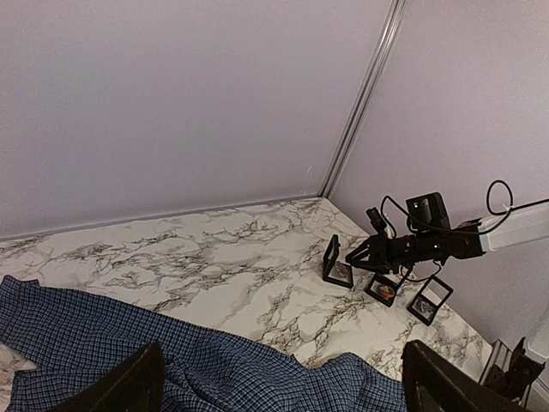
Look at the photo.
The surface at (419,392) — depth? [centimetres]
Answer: Approximately 7.7 cm
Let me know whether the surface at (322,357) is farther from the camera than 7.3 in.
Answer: Yes
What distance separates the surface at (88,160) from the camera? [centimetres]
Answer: Approximately 46.8 cm
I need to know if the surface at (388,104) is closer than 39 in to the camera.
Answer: Yes
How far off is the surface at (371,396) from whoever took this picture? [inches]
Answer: Approximately 14.4 in
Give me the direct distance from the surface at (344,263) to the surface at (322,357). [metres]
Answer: Approximately 0.281 m
